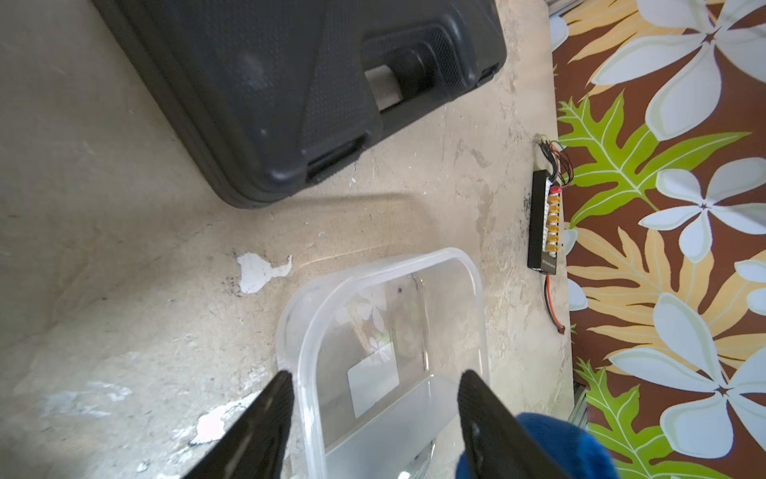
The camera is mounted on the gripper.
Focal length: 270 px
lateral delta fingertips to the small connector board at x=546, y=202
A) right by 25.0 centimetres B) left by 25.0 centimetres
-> A)
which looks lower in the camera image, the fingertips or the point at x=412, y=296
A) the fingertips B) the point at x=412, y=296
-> A)
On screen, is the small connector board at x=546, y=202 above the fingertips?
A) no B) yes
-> B)
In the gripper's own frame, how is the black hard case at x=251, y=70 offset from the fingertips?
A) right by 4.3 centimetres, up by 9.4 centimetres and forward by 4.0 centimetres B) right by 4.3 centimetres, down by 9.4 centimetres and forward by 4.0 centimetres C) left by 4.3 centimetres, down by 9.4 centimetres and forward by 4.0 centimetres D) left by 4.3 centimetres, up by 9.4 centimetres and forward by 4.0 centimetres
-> D)
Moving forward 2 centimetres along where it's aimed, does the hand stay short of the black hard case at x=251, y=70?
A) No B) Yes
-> B)
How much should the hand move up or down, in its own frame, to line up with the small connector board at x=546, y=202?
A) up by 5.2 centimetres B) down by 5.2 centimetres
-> B)
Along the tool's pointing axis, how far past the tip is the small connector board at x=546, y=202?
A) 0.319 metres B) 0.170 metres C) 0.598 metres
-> A)
